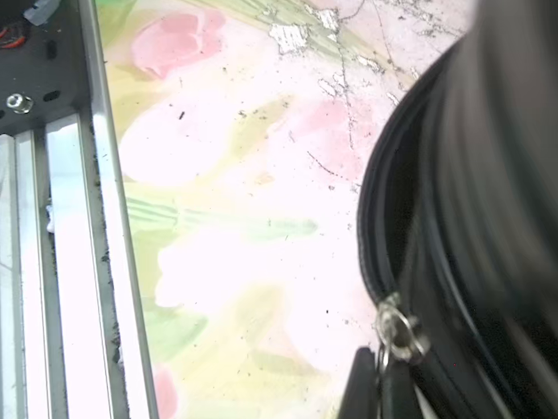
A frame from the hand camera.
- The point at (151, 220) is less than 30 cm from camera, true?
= yep
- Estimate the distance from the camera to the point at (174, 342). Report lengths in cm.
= 23
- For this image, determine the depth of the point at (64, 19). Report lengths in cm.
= 30
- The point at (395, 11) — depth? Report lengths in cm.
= 24
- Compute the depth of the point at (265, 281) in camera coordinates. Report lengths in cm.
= 23
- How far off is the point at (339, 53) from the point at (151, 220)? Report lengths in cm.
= 15
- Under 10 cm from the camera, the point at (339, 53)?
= nope
